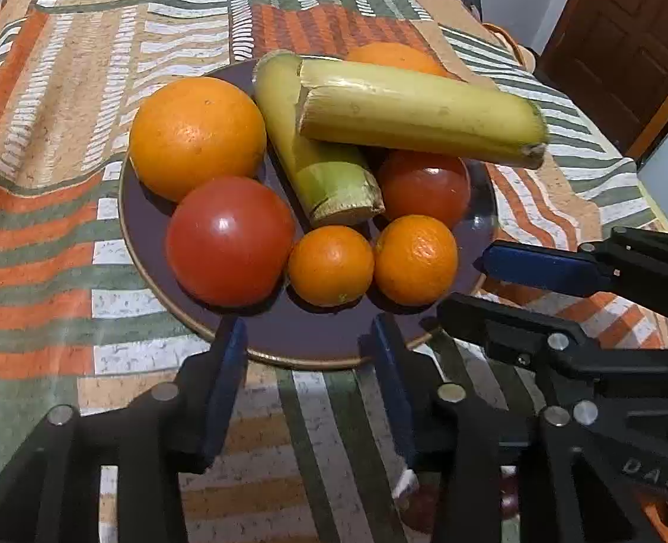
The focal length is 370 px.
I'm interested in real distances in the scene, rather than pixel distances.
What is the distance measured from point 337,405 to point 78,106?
9.81 inches

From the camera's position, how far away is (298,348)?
0.446 ft

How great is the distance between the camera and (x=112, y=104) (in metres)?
0.198

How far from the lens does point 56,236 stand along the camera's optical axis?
5.72 inches

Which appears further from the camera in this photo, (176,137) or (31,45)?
(31,45)

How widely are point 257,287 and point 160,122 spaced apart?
0.080m

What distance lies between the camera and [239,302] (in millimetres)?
129

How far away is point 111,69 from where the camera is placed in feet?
0.676

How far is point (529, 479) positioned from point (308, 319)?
0.105 metres

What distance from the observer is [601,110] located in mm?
1407

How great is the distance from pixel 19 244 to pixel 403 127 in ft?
0.650

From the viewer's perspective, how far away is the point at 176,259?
0.388ft

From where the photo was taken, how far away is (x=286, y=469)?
119 mm

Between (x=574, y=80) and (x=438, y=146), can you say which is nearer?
(x=438, y=146)

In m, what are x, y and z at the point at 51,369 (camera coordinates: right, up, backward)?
(-0.118, -0.046, -0.117)

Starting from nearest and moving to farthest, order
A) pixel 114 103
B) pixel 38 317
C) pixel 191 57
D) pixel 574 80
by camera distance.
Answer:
1. pixel 38 317
2. pixel 114 103
3. pixel 191 57
4. pixel 574 80

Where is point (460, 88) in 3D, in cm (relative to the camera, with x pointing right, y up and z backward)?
(5.2, 7.2, -12.8)

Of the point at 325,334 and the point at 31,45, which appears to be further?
the point at 31,45

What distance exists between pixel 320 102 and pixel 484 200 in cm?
10.8

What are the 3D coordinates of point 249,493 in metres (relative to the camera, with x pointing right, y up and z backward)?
(-0.029, -0.082, -0.113)

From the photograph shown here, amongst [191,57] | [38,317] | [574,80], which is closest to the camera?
[38,317]

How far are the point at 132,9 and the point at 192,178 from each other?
0.776ft

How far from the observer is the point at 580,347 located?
89 mm
